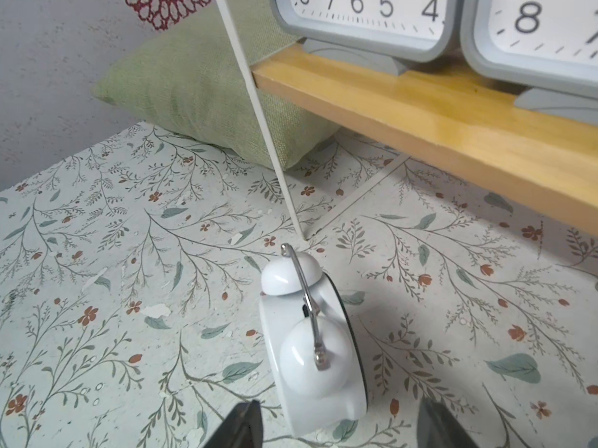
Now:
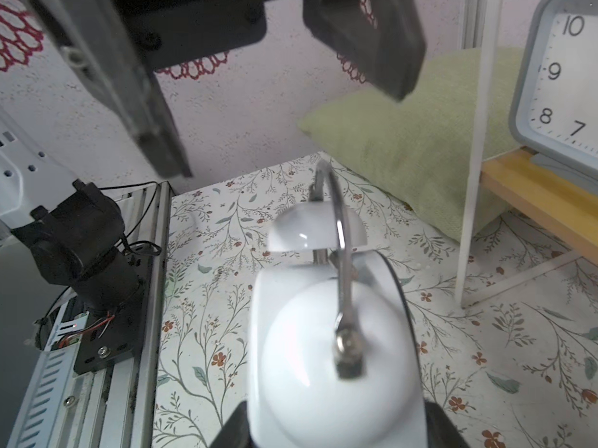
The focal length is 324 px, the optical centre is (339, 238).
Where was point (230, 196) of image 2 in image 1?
[22, 201]
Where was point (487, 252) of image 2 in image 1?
[327, 178]
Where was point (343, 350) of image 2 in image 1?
moved
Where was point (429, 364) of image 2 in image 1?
hidden
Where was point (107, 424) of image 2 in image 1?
out of view
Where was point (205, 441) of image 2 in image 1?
out of view
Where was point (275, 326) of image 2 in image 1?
moved
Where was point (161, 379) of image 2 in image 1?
out of view
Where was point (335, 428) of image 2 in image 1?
moved
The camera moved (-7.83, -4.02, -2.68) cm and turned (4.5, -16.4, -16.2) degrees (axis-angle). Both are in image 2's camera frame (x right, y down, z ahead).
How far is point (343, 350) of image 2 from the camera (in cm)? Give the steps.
Same point in image 1: it moved, so can't triangulate
Depth ~ 7.1 cm
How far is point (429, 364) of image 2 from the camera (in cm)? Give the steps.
Same point in image 1: hidden, so can't triangulate
Depth ~ 31.7 cm
